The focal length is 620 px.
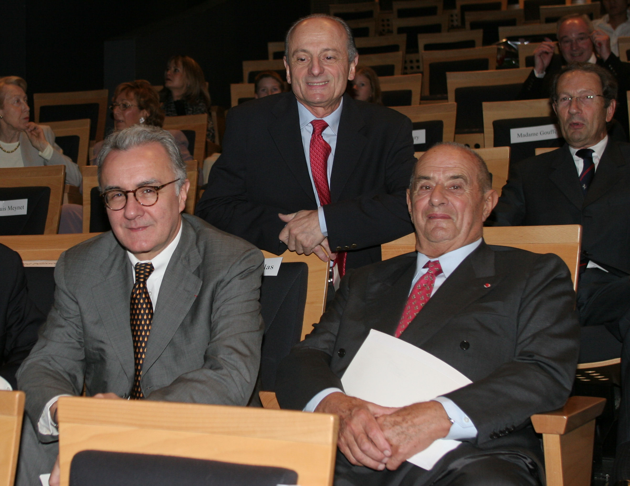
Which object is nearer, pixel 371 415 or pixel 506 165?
pixel 371 415

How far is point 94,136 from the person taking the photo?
6.50 metres

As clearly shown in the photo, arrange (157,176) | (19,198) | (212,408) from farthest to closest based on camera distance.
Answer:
(19,198), (157,176), (212,408)

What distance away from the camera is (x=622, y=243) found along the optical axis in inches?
98.7

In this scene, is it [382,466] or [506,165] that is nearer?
[382,466]

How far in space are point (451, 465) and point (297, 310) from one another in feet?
2.43

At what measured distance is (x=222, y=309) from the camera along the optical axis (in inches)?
65.7

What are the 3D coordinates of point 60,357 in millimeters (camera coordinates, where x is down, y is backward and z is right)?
(315, -1717, -702)

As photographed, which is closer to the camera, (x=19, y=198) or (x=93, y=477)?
(x=93, y=477)

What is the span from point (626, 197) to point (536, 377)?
1379 millimetres

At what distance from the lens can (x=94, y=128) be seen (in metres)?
6.41

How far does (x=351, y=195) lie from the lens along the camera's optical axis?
2.33m

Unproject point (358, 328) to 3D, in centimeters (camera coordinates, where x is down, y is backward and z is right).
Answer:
(25, -180, 13)

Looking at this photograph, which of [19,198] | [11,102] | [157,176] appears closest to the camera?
[157,176]

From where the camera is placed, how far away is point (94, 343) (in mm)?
1719

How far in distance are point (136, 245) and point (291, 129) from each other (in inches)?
35.5

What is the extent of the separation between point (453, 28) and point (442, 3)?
0.51m

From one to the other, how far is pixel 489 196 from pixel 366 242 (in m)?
0.45

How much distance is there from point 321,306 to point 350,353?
14.1 inches

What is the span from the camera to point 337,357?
178cm

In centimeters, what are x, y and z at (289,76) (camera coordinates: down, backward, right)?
(-64, -239, -10)

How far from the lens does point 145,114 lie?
4371 millimetres

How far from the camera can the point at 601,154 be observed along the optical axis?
279cm
